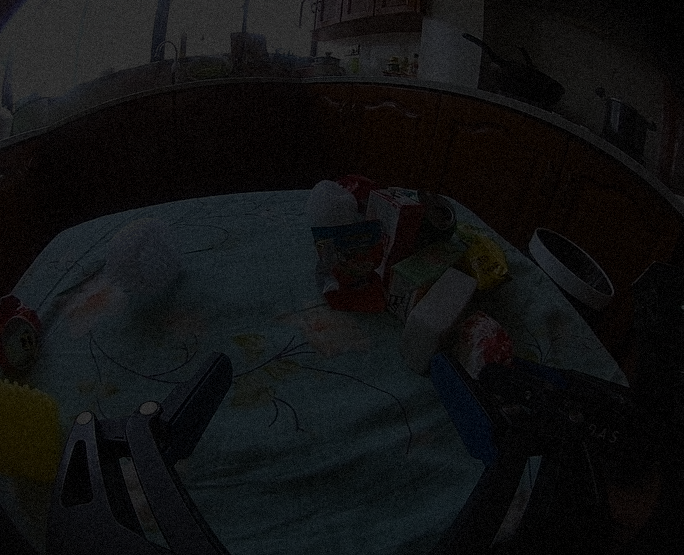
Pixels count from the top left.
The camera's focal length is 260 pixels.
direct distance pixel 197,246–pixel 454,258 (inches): 10.9
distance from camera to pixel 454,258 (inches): 8.7
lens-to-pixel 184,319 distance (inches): 7.7
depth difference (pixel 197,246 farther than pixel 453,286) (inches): 3.8
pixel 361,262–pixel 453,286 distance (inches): 3.2
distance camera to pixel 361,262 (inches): 9.0
